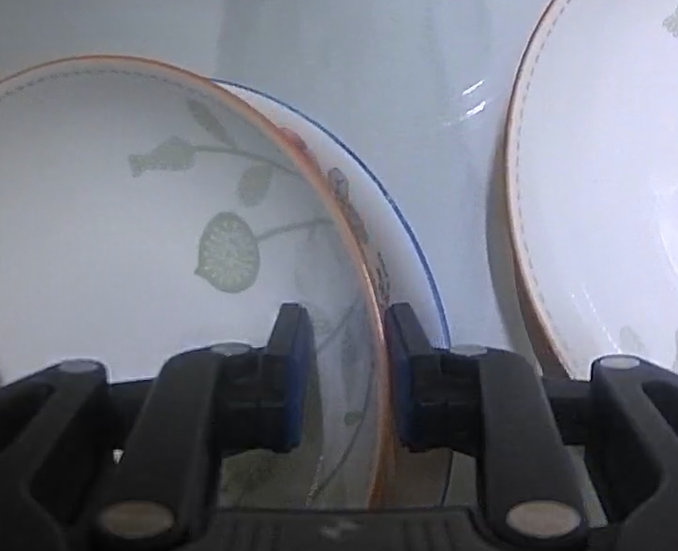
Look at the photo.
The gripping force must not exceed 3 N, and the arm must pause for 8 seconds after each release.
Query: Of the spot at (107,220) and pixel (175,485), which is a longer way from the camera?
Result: spot at (107,220)
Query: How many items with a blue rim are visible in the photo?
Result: There is one item with a blue rim visible.
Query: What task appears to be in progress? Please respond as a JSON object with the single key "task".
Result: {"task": "grasping the rim of a piece of dishware with the gripper"}
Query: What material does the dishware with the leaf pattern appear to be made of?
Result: Glazed ceramic or porcelain
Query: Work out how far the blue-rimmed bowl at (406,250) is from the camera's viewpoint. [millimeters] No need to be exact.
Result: 157
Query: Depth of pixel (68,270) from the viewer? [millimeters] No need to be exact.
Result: 198
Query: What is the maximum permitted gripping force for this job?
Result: 3 N
